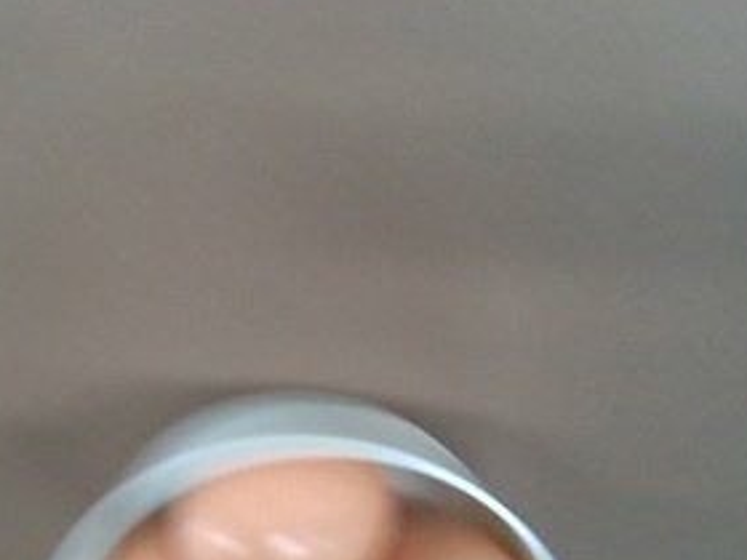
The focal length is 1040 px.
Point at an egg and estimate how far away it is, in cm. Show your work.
Location: (281, 540)
Opposite edges: (166, 538), (393, 538)
Span in pixels = 393 - 166 = 227 px
True span: about 5.0 cm
Distance = focal length * true span / span in pixels = 1040 * 5.0 / 227 = 22.9 cm
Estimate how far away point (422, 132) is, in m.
0.222
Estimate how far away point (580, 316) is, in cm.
24.0
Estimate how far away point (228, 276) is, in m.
0.238
